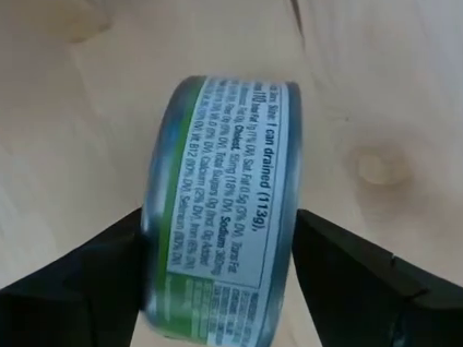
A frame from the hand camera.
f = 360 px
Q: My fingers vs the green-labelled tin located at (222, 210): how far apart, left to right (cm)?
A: left: 0.2
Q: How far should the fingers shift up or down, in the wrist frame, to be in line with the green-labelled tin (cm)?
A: up: 1.6
